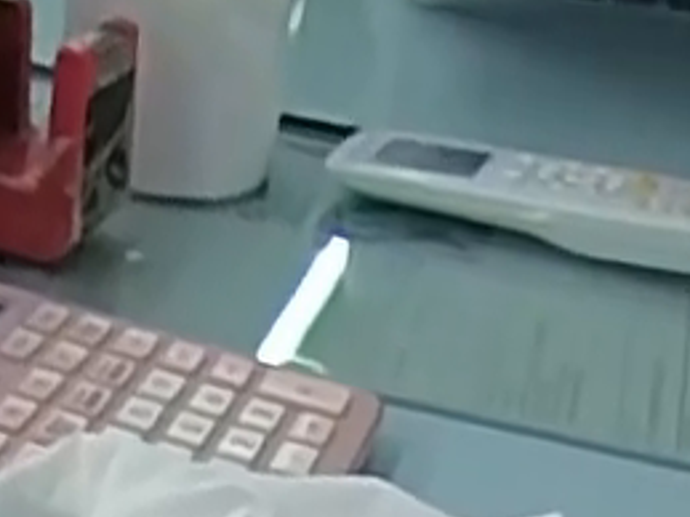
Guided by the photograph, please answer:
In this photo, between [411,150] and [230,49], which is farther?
[411,150]

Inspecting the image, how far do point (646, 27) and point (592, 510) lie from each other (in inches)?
11.47

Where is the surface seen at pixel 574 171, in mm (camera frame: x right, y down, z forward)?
(86, -33, 650)

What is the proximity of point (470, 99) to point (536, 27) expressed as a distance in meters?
0.100

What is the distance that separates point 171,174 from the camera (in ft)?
2.122

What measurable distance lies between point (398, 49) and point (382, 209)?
403mm

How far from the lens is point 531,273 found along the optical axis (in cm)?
64.4

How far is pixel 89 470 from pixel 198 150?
236 millimetres

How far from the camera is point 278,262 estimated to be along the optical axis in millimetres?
659

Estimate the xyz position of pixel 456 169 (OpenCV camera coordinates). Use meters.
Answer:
(0.044, -0.035, 0.671)

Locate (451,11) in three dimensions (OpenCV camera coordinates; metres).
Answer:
(0.061, -0.143, 0.993)

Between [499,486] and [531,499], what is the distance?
0.024 meters

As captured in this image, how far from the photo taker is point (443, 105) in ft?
3.535

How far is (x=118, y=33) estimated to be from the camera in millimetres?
583

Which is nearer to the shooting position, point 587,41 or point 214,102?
point 214,102

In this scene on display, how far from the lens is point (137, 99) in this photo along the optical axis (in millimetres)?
626

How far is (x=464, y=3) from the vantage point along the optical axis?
0.983 m

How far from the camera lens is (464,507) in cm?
79.6

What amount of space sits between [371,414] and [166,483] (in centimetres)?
9.8

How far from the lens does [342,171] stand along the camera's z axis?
666 millimetres

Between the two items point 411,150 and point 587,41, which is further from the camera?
point 587,41

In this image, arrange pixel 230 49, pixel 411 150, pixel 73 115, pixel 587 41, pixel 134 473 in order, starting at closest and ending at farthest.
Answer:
1. pixel 134 473
2. pixel 73 115
3. pixel 230 49
4. pixel 411 150
5. pixel 587 41

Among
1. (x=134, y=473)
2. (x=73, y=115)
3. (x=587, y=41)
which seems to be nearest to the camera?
(x=134, y=473)
